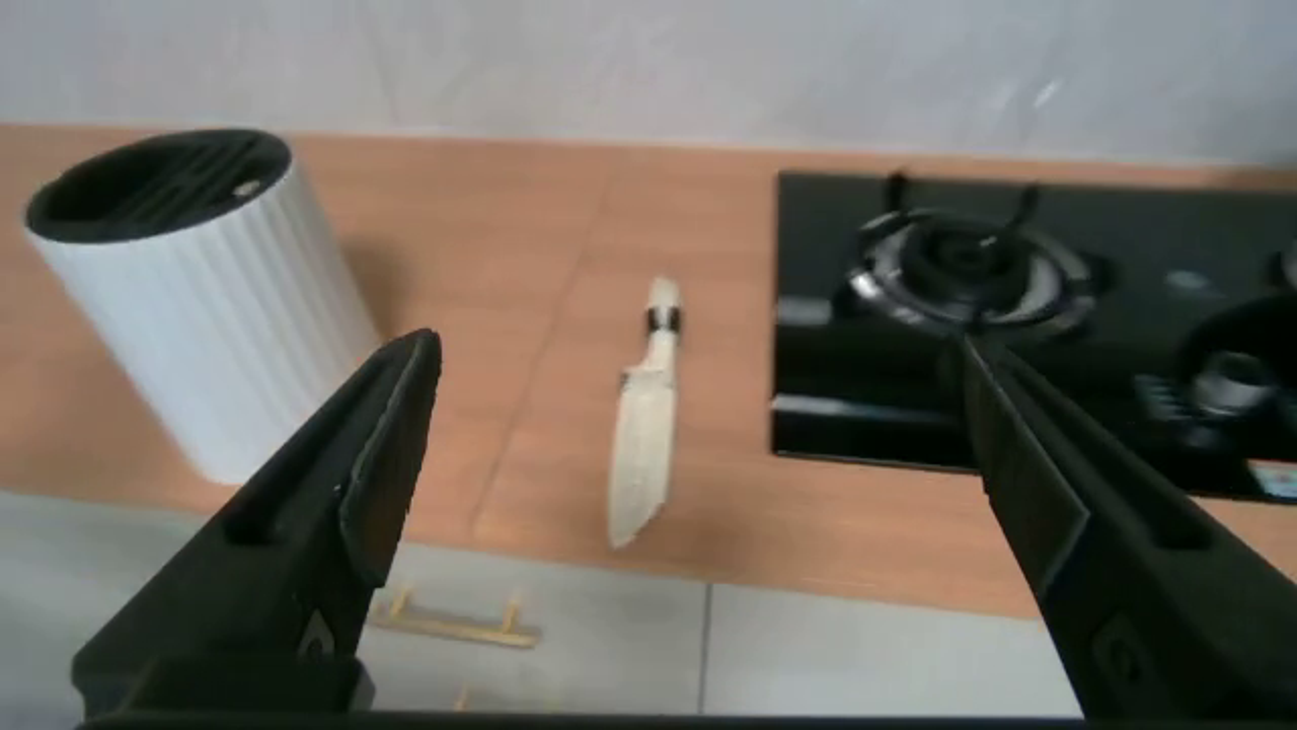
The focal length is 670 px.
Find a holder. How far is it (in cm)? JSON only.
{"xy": [203, 284], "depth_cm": 37.0}
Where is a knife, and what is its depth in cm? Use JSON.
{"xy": [645, 416], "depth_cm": 47.0}
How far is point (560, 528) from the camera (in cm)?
42.6
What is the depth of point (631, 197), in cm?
71.0
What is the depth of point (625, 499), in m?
0.431
